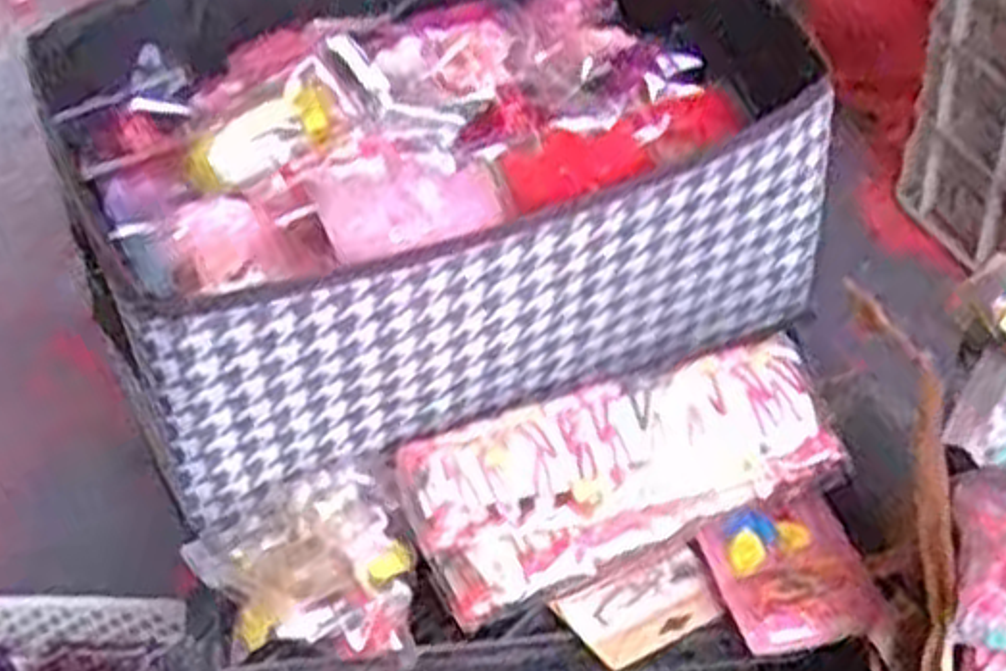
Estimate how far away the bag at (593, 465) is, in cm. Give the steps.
Edges: (418, 546), (810, 380)
Physical span ≈ 23.0 cm
Span in the image = √((810 - 418)² + (546 - 380)²) = 426 px
Focal length ≈ 1360 px
Distance = focal length · physical span / span in the image = 1360 · 23.0 / 426 = 73.4 cm
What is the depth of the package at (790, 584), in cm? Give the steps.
Edges: (761, 506), (823, 647)
Physical span ≈ 8.2 cm
Span in the image = √((823 - 761)² + (647 - 506)²) = 154 px
Distance = focal length · physical span / span in the image = 1360 · 8.2 / 154 = 72.4 cm
